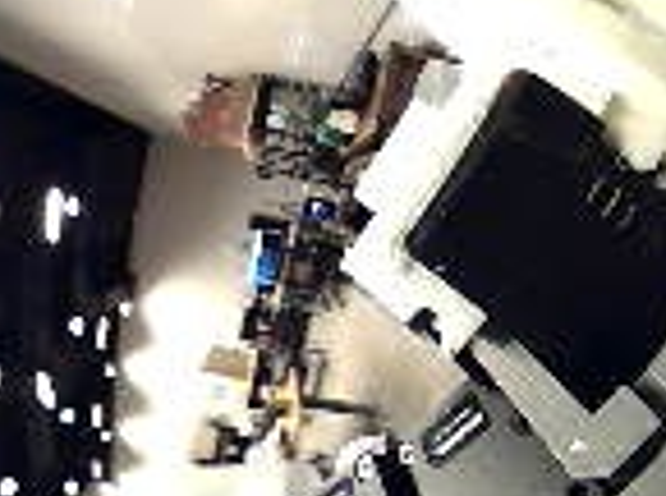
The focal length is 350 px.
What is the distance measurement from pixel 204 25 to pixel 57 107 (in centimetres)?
343.6

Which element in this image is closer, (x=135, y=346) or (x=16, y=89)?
(x=16, y=89)

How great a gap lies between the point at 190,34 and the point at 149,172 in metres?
5.117

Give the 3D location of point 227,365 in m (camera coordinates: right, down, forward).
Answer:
(-1.754, 2.011, 5.565)

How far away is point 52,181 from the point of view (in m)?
3.638

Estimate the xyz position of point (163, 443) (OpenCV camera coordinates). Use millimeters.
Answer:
(-3229, 3901, 5764)

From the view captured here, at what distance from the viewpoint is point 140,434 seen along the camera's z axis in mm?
5786

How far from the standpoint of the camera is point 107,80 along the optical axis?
288.4cm

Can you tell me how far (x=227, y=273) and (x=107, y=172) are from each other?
2.701 meters

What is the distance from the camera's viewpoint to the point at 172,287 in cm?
595.7

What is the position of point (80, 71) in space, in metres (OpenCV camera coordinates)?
(-2.440, -1.801, 2.653)

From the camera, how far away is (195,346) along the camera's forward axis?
5899 millimetres

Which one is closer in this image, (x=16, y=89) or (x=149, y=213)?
(x=16, y=89)

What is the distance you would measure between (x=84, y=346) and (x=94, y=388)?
39.76 inches

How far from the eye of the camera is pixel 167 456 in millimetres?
5749

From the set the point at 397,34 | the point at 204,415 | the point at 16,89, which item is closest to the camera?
the point at 397,34

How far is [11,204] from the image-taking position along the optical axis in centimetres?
294.4

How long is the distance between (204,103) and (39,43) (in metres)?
1.621

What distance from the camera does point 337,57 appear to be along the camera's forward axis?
1.780 m

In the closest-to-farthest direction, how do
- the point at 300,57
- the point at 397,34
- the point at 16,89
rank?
1. the point at 397,34
2. the point at 300,57
3. the point at 16,89

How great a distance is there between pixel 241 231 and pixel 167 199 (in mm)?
1598

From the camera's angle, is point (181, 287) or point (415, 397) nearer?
point (415, 397)

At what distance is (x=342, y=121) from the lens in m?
1.618
